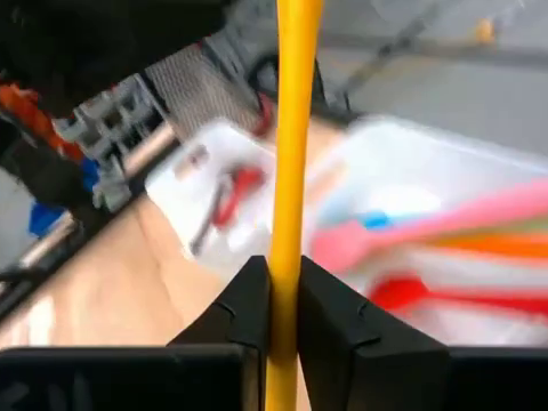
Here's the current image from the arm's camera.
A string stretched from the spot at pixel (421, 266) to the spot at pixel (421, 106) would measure 65.0 inches.
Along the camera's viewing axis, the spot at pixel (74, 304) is 21.2 inches out.
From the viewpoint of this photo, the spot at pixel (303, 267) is 3.7 inches away.
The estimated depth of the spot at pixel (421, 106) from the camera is 69.1 inches.
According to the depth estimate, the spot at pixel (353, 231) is 12.7 inches from the camera.
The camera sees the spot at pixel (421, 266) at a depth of 11.2 inches.
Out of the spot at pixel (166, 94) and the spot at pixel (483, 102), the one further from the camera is the spot at pixel (483, 102).
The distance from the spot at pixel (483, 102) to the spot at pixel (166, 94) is 58.6 inches.
